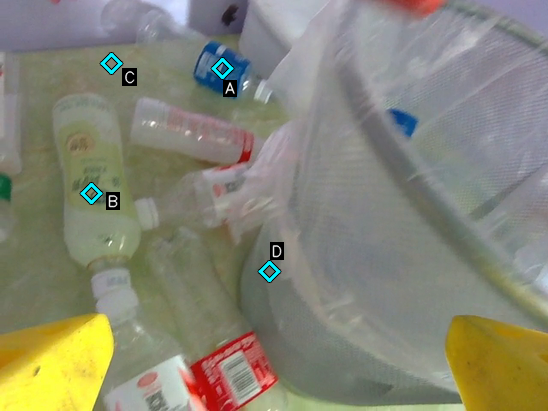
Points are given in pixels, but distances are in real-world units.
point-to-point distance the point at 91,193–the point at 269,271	7.0 inches.
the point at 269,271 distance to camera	12.9 inches.
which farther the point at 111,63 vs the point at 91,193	The point at 111,63.
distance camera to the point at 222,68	18.8 inches.
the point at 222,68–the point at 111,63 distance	6.4 inches.
